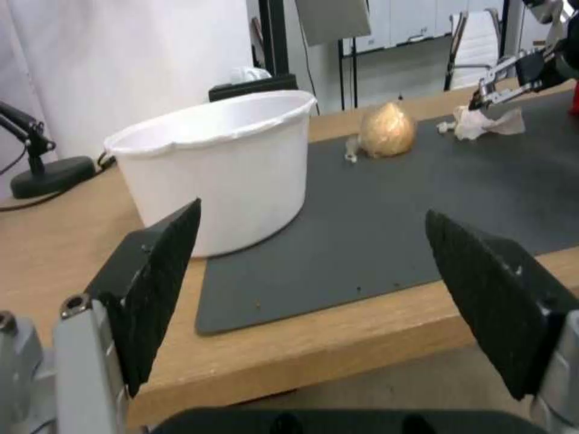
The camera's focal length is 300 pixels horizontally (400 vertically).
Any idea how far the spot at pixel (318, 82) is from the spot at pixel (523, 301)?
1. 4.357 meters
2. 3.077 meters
2
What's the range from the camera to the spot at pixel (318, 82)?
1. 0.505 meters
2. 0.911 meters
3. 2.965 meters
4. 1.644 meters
3
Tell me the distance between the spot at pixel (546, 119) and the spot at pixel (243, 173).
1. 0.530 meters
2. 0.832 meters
1
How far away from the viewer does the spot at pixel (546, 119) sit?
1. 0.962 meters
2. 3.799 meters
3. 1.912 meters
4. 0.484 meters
4
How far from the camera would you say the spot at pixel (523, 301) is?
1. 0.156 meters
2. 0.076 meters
2
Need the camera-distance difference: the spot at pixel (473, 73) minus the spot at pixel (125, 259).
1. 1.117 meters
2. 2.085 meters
2
